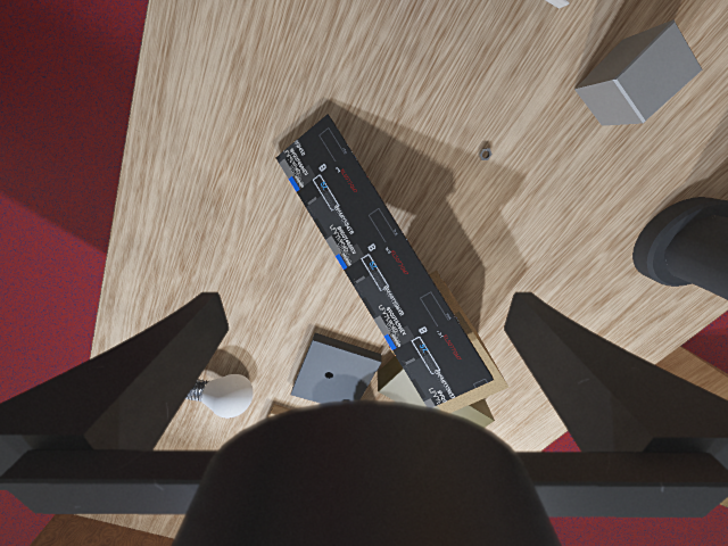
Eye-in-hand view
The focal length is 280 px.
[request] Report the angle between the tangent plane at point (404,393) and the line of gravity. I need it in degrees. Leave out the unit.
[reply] 90
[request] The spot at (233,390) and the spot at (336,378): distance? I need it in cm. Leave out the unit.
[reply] 12.4
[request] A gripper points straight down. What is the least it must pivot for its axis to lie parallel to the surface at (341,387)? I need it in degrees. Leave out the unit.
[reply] 90
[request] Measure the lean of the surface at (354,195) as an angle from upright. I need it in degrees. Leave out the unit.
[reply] 66
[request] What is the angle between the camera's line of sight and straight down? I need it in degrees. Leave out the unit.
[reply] 26
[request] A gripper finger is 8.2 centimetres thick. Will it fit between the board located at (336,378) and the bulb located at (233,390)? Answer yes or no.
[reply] no
